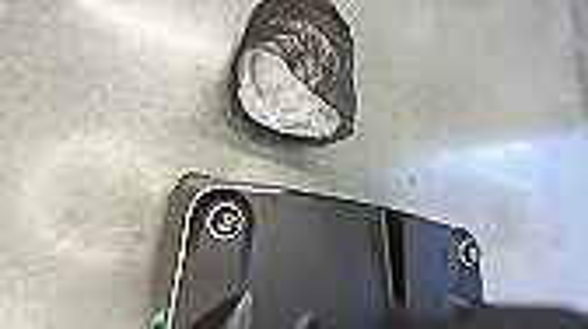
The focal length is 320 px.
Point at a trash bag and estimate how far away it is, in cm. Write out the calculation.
Position in the image: (292, 82)
Endpoints: (236, 71), (351, 71)
Apparent span = 351 - 236 = 115 px
Physical span ≈ 25.5 cm
Depth = focal length · physical span / apparent span = 320 · 25.5 / 115 = 71.0 cm
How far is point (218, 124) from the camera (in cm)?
78.5
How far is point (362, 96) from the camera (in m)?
1.006
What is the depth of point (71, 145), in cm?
66.4
